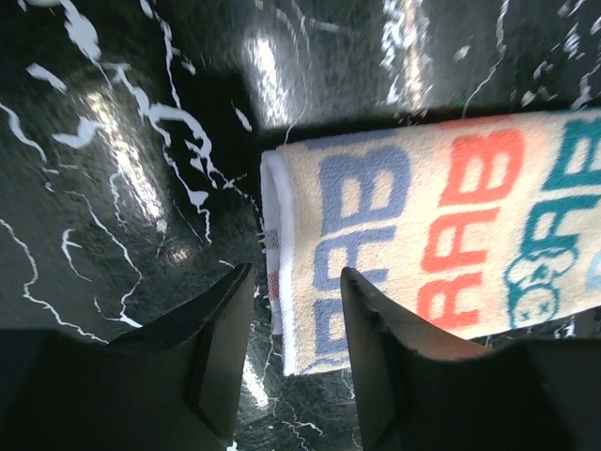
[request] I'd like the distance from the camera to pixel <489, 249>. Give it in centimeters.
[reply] About 20.2 cm
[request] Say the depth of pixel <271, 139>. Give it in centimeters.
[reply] About 15.8 cm
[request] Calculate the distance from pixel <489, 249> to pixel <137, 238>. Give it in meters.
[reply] About 0.182 m
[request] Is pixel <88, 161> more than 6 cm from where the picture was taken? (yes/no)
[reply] Yes
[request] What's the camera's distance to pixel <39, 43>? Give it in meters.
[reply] About 0.121 m
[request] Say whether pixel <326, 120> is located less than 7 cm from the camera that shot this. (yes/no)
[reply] No
